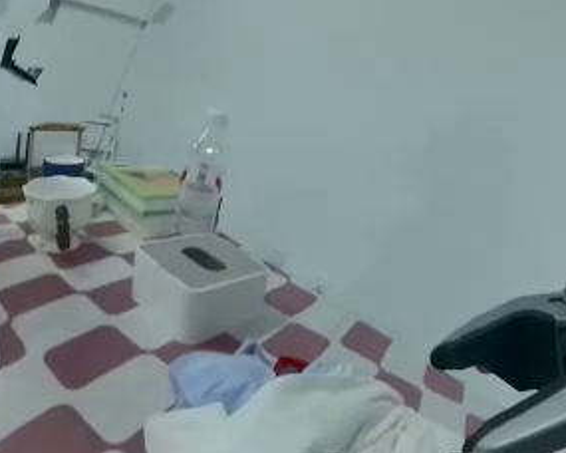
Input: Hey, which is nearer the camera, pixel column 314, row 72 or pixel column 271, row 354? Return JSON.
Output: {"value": "pixel column 271, row 354"}
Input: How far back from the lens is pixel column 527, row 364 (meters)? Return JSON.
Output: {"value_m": 0.154}
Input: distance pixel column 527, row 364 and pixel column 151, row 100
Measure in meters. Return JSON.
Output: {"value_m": 2.603}
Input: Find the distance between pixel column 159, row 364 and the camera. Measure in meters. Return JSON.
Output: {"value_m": 0.288}
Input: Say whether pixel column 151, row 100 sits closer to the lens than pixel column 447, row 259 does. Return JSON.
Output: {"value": false}
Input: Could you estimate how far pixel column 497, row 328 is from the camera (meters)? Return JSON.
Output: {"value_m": 0.165}
